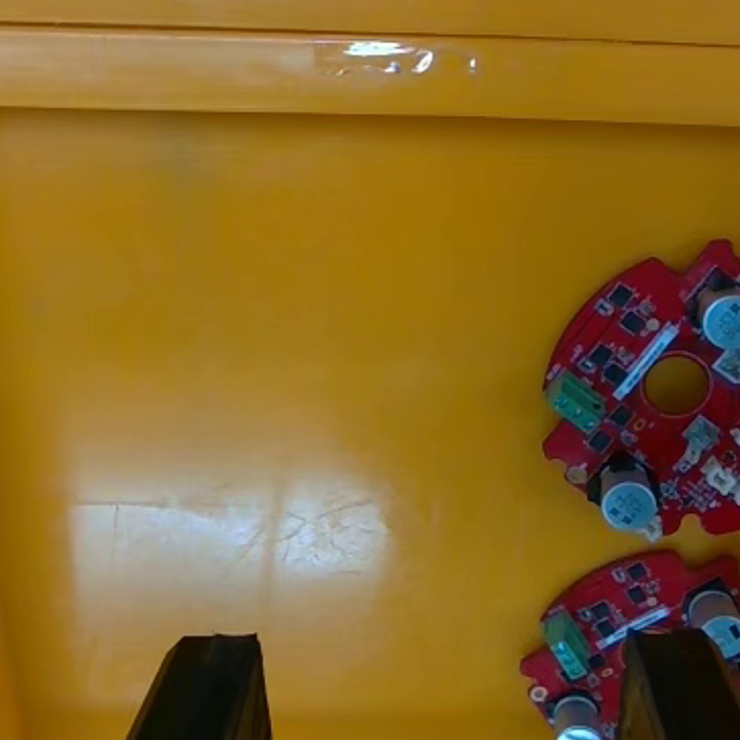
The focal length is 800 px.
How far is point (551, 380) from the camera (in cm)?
24.5
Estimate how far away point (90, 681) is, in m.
0.289
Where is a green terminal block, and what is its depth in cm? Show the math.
Pixel: (569, 396)
Edges: (550, 382), (600, 421)
Size in the image = sqrt((600 - 550)**2 + (421 - 382)**2) = 63 px
True size ~ 1.8 cm
Depth = focal length * true size / size in the image = 800 * 1.8 / 63 = 22.9 cm
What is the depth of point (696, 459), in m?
0.242
